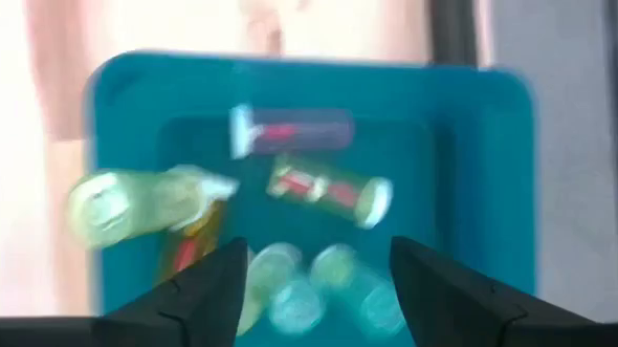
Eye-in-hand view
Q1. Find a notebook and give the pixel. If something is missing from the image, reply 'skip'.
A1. skip

